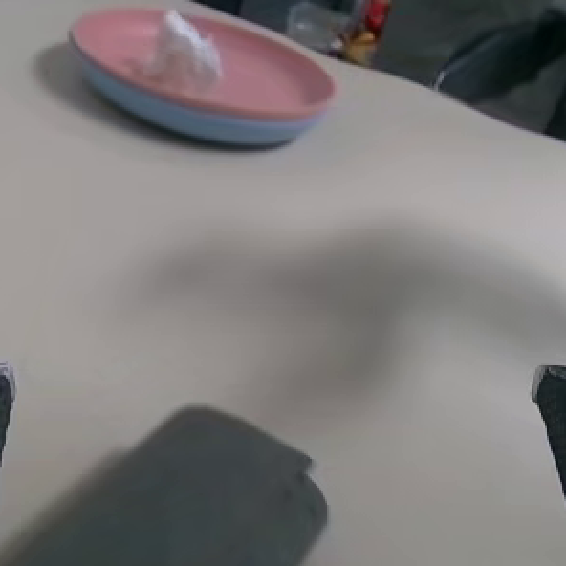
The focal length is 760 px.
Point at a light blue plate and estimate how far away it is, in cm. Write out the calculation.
Position in the image: (190, 121)
Edge pixels: (86, 78), (293, 137)
Span in pixels = √((293 − 86)² + (137 − 78)²) = 215 px
Real span ≈ 14.2 cm
Distance = focal length × real span / span in pixels = 760 × 14.2 / 215 = 50.2 cm
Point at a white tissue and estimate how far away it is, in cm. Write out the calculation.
Position in the image: (186, 62)
Edge pixels: (158, 44), (221, 67)
Span in pixels = √((221 − 158)² + (67 − 44)²) = 67 px
Real span ≈ 4.8 cm
Distance = focal length × real span / span in pixels = 760 × 4.8 / 67 = 54.4 cm
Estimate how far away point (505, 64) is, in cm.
30.6
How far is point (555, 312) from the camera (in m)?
0.42
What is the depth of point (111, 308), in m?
0.33
